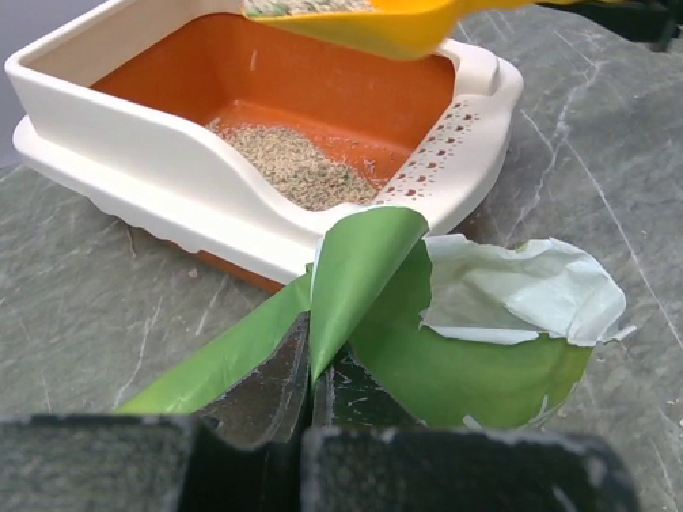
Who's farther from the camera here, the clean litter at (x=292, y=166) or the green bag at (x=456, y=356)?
The clean litter.

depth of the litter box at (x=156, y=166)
0.378 m.

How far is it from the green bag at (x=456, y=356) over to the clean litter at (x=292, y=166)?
0.398 m.

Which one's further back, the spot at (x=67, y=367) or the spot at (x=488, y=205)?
The spot at (x=488, y=205).

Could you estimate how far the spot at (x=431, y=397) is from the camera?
0.167 m.

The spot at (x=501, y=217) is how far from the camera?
0.487 m.

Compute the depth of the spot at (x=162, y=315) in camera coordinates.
0.453 m.

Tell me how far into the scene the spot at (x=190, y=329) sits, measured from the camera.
0.440 m.

